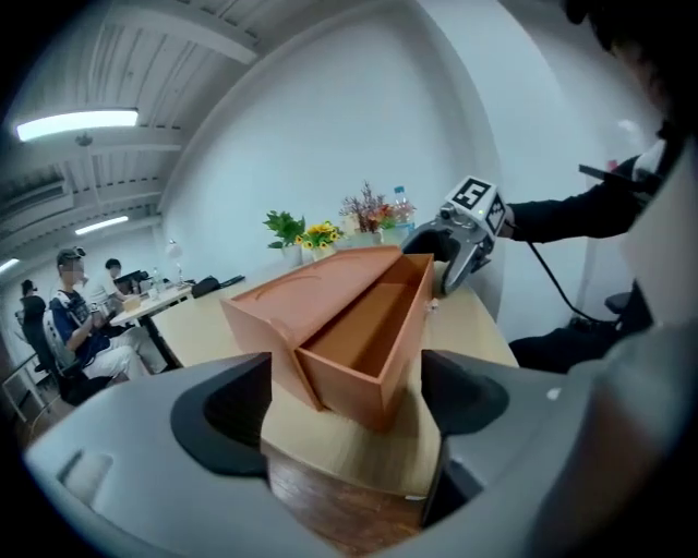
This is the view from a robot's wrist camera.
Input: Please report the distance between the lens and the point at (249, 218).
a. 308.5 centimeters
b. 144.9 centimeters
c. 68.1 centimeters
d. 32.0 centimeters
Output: b
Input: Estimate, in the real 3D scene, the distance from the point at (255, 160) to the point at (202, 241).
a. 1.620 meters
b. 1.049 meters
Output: a
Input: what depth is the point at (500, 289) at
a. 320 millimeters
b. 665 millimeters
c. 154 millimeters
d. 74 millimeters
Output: b
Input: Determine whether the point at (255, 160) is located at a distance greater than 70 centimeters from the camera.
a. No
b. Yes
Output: b
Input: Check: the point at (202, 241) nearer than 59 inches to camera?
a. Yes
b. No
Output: b
